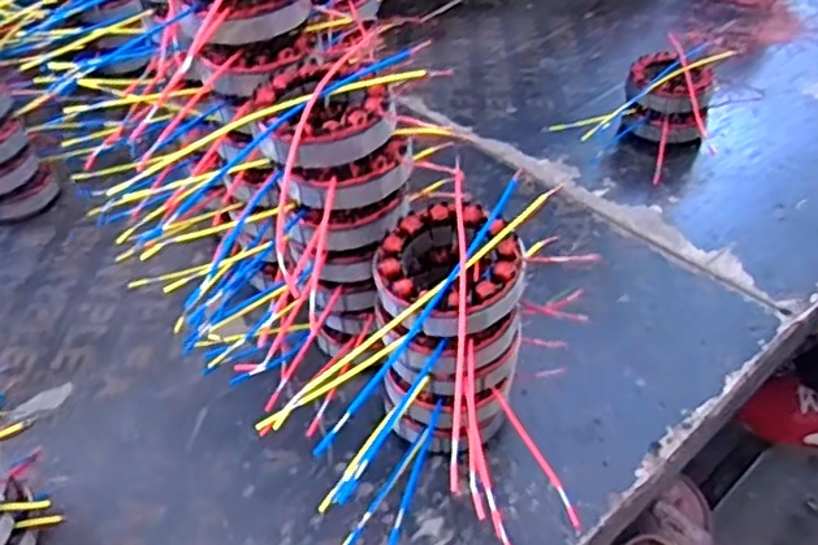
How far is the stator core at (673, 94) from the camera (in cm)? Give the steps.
Endpoints: (667, 51), (667, 149)
Physical span ≈ 10.2 cm
Span in pixels = 149 − 51 = 98 px
Focal length ≈ 770 px
Depth = focal length × physical span ÷ span in pixels = 770 × 10.2 ÷ 98 = 80.1 cm
